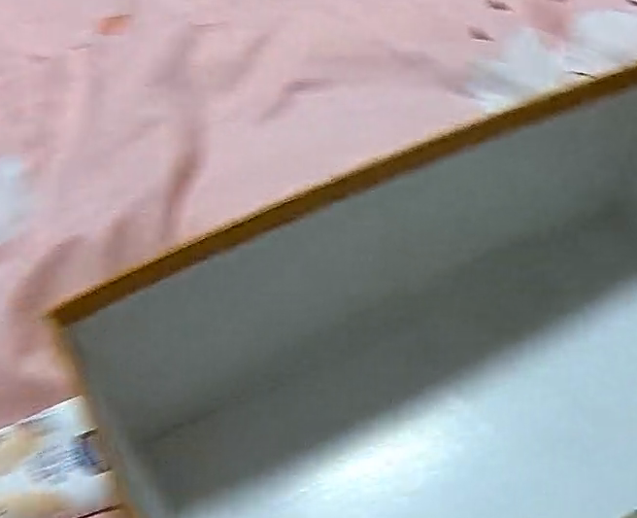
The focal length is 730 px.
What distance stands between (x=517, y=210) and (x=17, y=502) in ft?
0.884

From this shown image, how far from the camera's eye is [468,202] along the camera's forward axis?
0.328m

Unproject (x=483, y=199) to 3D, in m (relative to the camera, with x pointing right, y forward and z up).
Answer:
(0.076, 0.332, 0.029)

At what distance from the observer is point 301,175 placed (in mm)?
420

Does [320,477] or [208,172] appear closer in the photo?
[320,477]

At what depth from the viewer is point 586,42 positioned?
0.556 metres

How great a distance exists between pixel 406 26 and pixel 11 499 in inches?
15.99

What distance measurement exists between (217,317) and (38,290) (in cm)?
10.6

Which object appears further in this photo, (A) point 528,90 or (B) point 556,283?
(A) point 528,90

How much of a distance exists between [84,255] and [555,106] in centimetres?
23.5

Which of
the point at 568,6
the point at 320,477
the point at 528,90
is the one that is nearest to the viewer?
the point at 320,477

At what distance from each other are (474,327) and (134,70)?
26.5 cm

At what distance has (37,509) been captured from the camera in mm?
280

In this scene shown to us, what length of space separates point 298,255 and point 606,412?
0.552ft

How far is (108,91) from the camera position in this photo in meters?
0.443

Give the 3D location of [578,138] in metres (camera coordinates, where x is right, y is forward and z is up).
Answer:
(0.123, 0.331, 0.061)

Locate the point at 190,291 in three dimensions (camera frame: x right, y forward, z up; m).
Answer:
(-0.050, 0.280, -0.012)

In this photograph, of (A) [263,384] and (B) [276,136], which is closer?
(A) [263,384]

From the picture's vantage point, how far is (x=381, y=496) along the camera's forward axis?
1.027 ft

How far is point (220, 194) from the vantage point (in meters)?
0.409

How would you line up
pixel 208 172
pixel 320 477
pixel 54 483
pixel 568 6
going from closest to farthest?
pixel 54 483 → pixel 320 477 → pixel 208 172 → pixel 568 6

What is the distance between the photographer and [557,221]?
1.239ft

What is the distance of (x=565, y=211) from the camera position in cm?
37.4
